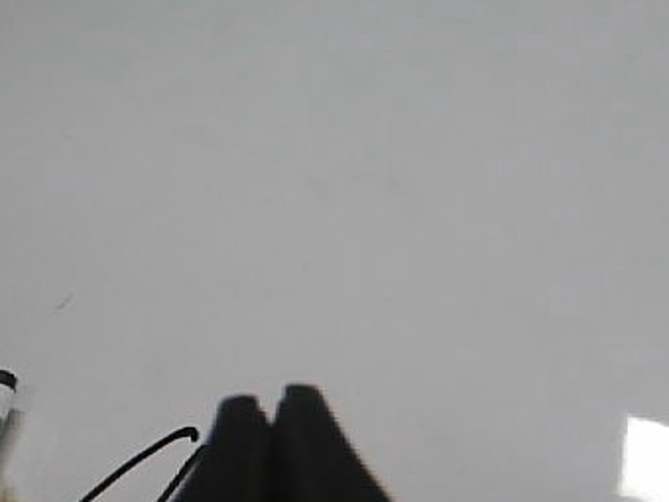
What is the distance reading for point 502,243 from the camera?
440 mm

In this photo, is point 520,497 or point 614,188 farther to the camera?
point 614,188

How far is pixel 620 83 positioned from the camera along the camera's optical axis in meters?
0.476

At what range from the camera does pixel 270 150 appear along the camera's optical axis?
0.517 meters

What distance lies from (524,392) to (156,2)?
37.7 cm

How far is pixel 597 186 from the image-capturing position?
1.455 ft

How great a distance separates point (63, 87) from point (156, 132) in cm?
9.3

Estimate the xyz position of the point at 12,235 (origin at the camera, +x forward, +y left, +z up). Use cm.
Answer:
(53.4, 18.1, 0.9)

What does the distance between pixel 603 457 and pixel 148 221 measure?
0.260 m

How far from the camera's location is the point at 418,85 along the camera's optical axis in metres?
0.514

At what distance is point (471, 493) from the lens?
0.376 m

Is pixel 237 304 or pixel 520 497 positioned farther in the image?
pixel 237 304

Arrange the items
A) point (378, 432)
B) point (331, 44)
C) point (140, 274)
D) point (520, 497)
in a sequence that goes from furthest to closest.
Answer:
point (331, 44), point (140, 274), point (378, 432), point (520, 497)

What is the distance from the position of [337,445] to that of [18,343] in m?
0.419

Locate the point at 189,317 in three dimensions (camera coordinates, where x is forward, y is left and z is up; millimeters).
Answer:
(463, 70, -32)

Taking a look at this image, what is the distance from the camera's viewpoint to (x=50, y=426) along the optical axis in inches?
17.56

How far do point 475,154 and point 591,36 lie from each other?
92mm

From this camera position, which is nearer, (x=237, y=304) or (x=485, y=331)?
(x=485, y=331)

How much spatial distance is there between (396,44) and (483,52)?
0.167ft

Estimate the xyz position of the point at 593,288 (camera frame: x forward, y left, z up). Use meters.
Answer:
(0.414, -0.108, -0.015)

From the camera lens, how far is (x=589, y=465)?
370 millimetres

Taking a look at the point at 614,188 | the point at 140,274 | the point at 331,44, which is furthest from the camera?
the point at 331,44

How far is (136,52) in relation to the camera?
1.979 ft
